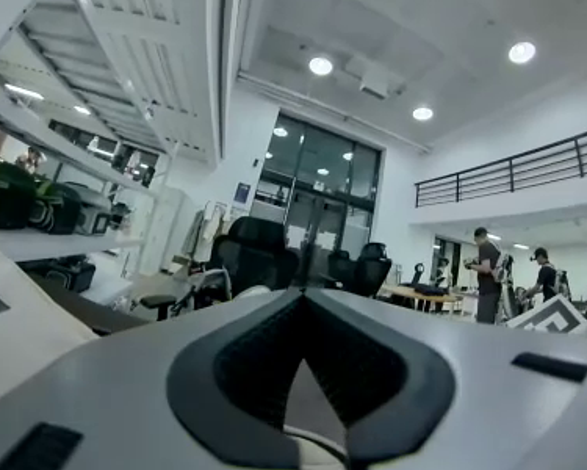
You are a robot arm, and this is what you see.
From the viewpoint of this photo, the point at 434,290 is 2.8 m away.
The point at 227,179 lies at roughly 5.3 m from the camera.
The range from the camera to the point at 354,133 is 6.1 m.
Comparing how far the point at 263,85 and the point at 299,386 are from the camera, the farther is the point at 263,85.
